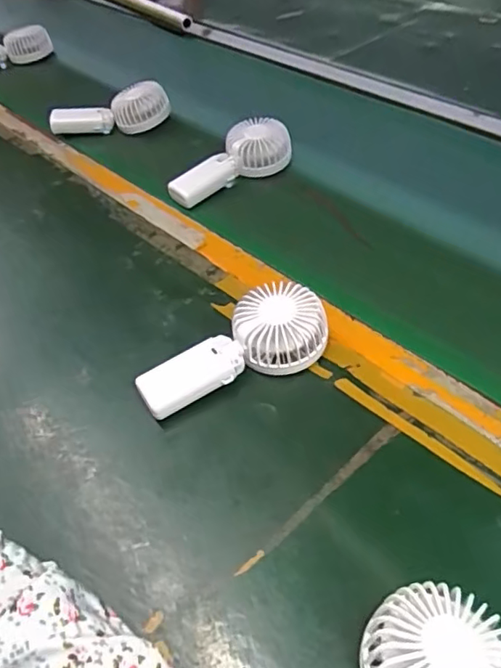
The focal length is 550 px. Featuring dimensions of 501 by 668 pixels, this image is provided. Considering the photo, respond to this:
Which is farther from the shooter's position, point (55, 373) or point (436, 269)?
point (436, 269)

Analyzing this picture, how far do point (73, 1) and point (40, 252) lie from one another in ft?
3.153

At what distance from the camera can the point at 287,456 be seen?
0.455 metres

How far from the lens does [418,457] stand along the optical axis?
1.469ft

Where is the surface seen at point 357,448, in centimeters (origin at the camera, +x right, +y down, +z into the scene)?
(8.8, 9.5, 45.5)

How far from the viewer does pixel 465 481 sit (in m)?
0.431

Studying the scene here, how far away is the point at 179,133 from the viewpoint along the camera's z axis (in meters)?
0.835

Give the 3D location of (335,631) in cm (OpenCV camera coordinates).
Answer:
(5.6, 19.7, 36.0)

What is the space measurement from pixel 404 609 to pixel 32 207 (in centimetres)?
65.5

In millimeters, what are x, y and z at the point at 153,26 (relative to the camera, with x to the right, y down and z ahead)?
(-209, -657, 1198)

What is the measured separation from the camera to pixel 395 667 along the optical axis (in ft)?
0.993

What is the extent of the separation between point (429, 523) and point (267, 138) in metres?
0.533

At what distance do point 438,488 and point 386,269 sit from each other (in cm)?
28.0

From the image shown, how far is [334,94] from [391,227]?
37.0cm

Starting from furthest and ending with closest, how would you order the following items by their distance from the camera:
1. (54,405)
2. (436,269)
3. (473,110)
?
1. (473,110)
2. (436,269)
3. (54,405)

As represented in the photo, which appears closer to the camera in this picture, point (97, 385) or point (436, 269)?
point (97, 385)

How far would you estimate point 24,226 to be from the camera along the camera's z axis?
28.12 inches

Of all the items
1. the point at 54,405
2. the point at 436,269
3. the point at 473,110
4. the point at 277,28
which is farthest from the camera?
the point at 277,28

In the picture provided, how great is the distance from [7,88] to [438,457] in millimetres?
1021

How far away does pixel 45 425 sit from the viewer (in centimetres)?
48.4

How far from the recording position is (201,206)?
2.386ft

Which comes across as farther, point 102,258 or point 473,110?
point 473,110

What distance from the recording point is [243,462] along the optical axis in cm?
45.2
